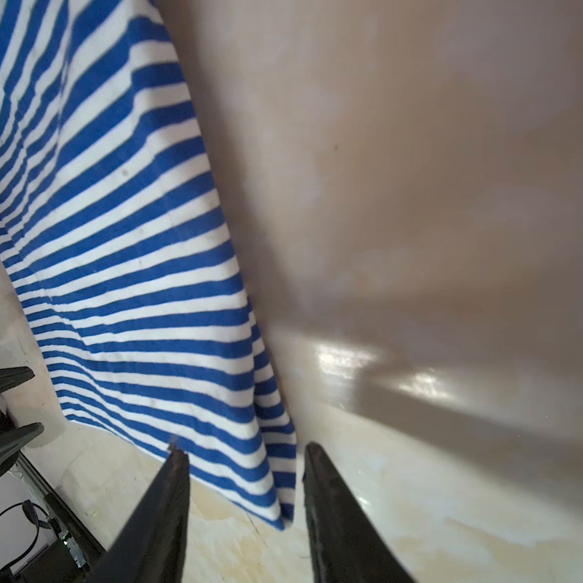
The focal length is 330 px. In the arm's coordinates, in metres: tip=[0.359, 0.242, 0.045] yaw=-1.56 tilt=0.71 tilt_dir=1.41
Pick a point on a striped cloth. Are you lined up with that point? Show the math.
Striped cloth: at (68, 130)
Where the gripper would land if lowered straight down: (298, 402)
Error right in the image ≈ -0.066 m
Error up in the image ≈ 0.085 m
Image right, in the arm's axes = (cos(yaw), sin(yaw)) = (cos(-1.56), sin(-1.56)) = (0.011, -1.000)
Image up, in the arm's axes = (-sin(yaw), cos(yaw)) = (1.000, 0.011)
Move = error right × image right + error up × image up = -0.066 × (0.011, -1.000) + 0.085 × (1.000, 0.011) = (0.084, 0.067) m
New position = tip + move = (0.359, 0.242) + (0.084, 0.067) = (0.443, 0.309) m
Distance to move = √(0.084² + 0.067²) = 0.107 m
Lined up (within 0.02 m)? 0.107 ≥ 0.02, so no
